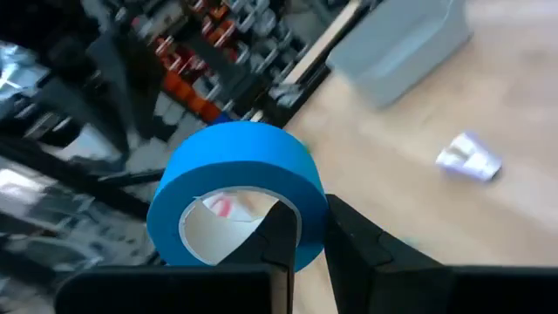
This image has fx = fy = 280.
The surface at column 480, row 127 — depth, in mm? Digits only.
332

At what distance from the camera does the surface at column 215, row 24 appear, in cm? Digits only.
203.5

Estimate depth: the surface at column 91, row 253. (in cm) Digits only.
305.9

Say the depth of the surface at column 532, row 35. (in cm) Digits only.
35.1

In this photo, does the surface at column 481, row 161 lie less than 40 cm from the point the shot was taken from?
Yes

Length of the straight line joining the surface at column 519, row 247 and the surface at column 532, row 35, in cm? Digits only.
27.6

